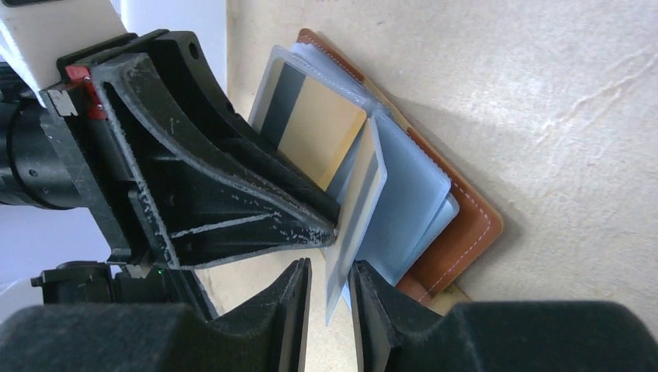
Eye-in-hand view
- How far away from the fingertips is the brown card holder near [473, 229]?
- approx 5.9 cm
